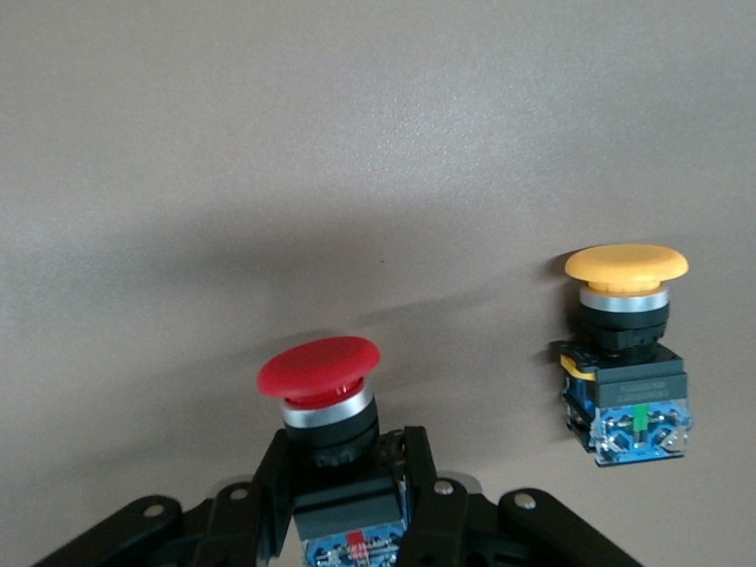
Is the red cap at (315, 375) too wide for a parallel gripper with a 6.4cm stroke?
No
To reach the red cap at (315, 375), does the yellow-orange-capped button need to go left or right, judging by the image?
Left
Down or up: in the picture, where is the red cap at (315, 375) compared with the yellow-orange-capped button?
Down
